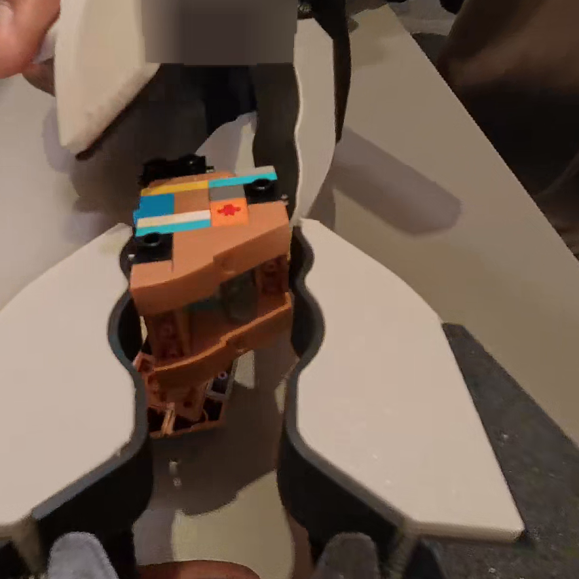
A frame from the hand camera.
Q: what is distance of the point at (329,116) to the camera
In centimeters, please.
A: The z-distance from the camera to the point at (329,116) is 17 centimeters.
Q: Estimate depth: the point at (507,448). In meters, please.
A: The range from the camera to the point at (507,448) is 0.08 meters.
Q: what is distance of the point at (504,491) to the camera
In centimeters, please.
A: The point at (504,491) lies at roughly 7 centimeters from the camera.
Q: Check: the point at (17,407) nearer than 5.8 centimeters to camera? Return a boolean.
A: false
